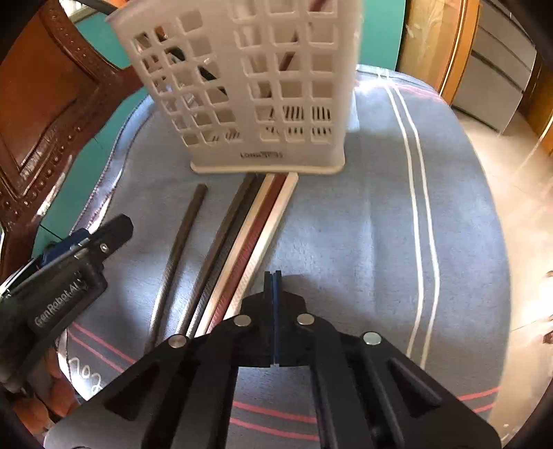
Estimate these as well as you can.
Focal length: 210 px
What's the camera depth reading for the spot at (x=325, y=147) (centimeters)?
13.3
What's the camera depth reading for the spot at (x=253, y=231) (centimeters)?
14.1
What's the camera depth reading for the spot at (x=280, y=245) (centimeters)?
13.6
